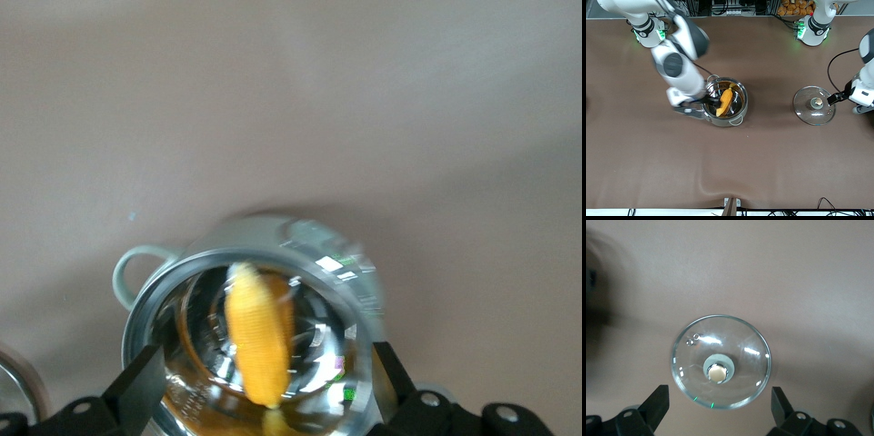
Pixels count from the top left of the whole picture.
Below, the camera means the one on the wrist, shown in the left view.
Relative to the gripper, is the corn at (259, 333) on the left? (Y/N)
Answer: Y
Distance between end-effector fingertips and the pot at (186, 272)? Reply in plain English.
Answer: Around 6.3 inches to the pot at (186, 272).
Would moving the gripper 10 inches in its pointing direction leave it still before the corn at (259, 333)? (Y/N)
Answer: N
